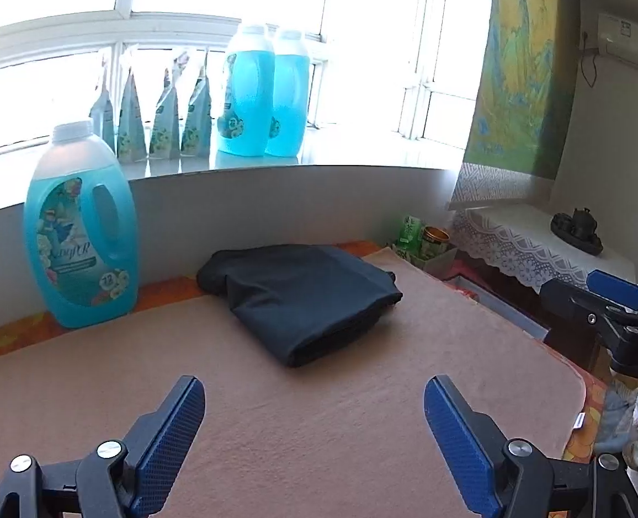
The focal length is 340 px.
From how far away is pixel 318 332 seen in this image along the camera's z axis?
400 mm

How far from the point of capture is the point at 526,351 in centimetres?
49.2

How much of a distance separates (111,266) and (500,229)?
3.427 ft

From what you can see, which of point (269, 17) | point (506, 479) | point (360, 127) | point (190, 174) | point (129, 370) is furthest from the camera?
point (360, 127)

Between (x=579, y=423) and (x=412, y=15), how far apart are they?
2.078 m

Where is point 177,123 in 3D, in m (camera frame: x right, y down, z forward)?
(-0.267, -0.265, 0.577)

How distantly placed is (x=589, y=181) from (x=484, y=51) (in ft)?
4.897

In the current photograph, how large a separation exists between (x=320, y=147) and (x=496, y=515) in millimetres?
905

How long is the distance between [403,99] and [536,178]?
894 mm

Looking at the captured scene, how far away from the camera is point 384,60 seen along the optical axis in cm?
159.4

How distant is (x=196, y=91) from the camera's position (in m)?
0.571

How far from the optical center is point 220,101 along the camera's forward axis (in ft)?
2.108

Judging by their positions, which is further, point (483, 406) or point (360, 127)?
point (360, 127)

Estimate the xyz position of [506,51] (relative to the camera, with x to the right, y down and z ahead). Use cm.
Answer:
(61.9, -70.7, 84.8)

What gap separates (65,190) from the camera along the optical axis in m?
0.321

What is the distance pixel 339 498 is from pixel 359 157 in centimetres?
73.0

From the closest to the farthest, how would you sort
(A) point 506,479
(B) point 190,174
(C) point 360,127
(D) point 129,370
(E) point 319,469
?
(A) point 506,479 → (E) point 319,469 → (D) point 129,370 → (B) point 190,174 → (C) point 360,127

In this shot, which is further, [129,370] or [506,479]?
[129,370]

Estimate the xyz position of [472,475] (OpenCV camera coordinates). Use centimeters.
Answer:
(4.2, 5.8, 7.2)

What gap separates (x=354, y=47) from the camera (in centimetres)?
144.9

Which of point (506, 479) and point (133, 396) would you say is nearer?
point (506, 479)

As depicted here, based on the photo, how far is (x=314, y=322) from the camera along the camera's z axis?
16.54 inches

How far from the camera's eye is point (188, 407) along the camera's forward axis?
9.8 cm
